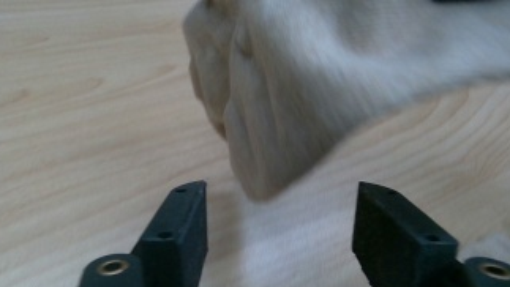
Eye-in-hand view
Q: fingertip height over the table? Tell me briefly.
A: The tool tip's height over the table is 0.043 m.
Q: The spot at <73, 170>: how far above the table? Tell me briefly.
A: Relative to the table, the height of the spot at <73, 170> is 0.000 m.
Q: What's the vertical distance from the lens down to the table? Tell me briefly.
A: The lens's height over the table is 0.131 m.
